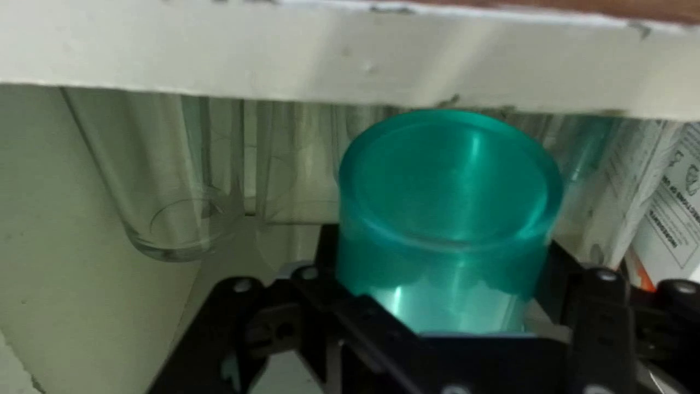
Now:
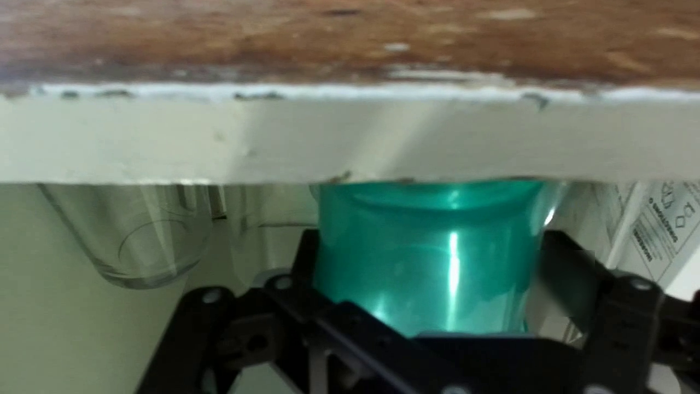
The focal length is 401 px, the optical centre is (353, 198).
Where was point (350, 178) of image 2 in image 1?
[456, 103]
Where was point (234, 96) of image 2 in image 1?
[370, 8]
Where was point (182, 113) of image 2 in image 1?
[319, 23]
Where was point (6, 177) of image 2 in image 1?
[137, 83]
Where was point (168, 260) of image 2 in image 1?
[201, 235]
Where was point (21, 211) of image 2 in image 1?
[69, 173]
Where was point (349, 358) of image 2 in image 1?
on the gripper
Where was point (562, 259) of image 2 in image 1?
on the gripper
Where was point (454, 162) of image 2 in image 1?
[555, 90]
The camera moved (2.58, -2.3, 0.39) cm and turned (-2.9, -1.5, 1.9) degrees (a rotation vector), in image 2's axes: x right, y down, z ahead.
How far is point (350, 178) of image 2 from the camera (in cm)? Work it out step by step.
Same point in image 1: (456, 103)
Lens distortion: small
With the camera's turn undone = (456, 103) rotated by (2.9, 1.5, -1.9) degrees = (465, 77)
Disparity in x = 465 − 350 = 115 px
Pixels from centre = 465 − 353 = 112 px
Depth = (focal length × move right − pixels from centre × move ahead) ÷ disparity = (401 × 2.58 − 112 × 0.39) ÷ 115 = (1034.58 − 43.68) ÷ 115 = 990.9 ÷ 115 = 8.6 cm
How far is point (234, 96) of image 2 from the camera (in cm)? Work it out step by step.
Same point in image 1: (370, 8)
Lens distortion: small
With the camera's turn undone = (370, 8) rotated by (2.9, 1.5, -1.9) degrees = (374, -18)
Disparity in x = 374 − 234 = 140 px
Pixels from centre = 374 − 353 = 21 px
Depth = (focal length × move right − pixels from centre × move ahead) ÷ disparity = (401 × 2.58 − 21 × 0.39) ÷ 140 = (1034.58 − 8.19) ÷ 140 = 1026.39 ÷ 140 = 7.3 cm
